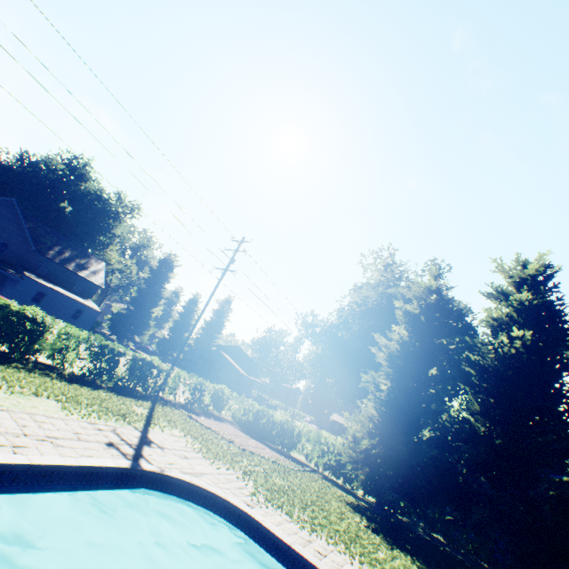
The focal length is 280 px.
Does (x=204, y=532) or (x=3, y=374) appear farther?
(x=3, y=374)

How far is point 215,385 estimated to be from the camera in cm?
2017

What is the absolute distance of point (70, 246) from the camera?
4506cm

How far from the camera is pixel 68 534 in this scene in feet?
17.7

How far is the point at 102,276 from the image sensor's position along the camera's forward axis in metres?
47.7

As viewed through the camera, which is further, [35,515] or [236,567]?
[236,567]

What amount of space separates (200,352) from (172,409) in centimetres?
4767

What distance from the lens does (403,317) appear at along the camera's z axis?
16.0m

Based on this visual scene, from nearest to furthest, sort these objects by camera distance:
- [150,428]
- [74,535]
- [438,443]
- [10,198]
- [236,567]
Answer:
[74,535] < [236,567] < [150,428] < [438,443] < [10,198]

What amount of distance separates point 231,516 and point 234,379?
5387cm

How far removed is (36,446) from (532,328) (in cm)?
1736

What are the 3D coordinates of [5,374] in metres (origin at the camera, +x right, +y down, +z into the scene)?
(-8.15, 2.64, 8.32)

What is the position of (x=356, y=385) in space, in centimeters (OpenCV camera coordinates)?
(734, 1035, 2919)

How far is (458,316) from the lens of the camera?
32.2m

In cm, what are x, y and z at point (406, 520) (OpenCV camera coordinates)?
(597, 1153, 1390)

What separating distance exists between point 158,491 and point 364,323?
28.0 metres

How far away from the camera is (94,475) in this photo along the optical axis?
5656 millimetres

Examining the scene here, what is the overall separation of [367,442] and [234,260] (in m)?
14.3

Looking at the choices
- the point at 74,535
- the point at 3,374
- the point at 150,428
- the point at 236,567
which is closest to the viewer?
the point at 74,535

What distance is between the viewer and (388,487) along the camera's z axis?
1242cm

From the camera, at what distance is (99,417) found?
8359 mm

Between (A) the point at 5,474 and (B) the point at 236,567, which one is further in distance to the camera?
(B) the point at 236,567

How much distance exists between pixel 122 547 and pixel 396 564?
702 cm
